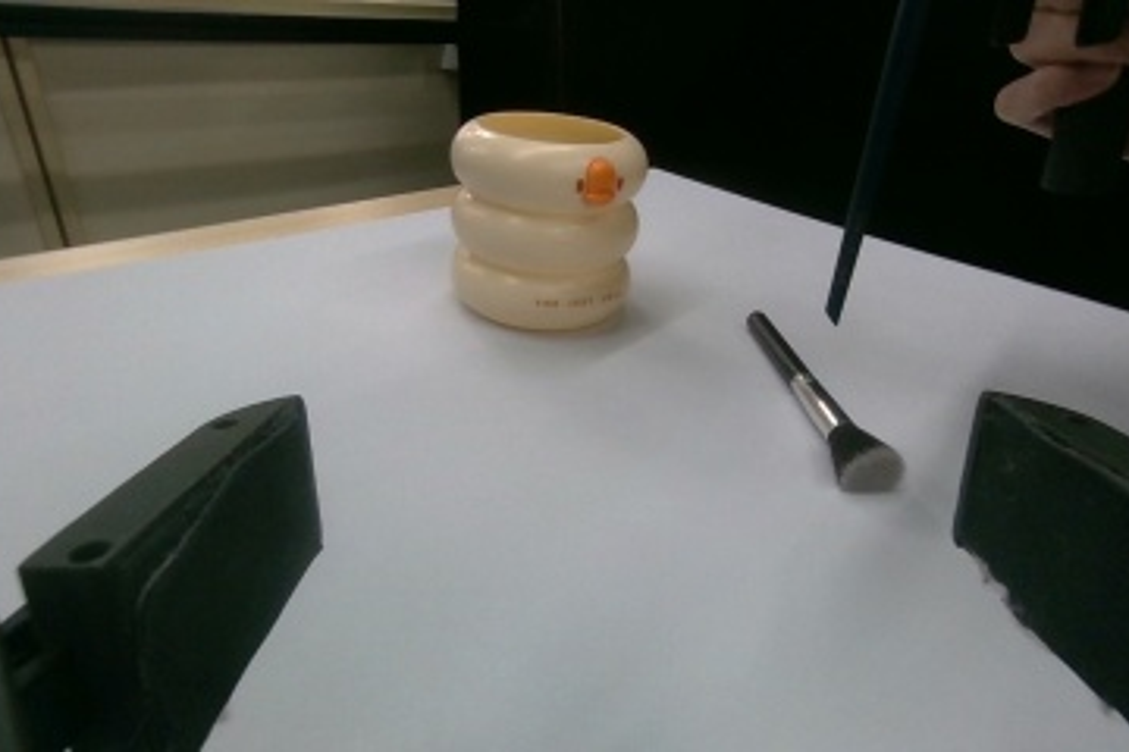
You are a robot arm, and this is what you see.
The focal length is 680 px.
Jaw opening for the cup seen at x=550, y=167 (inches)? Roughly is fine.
4 inches
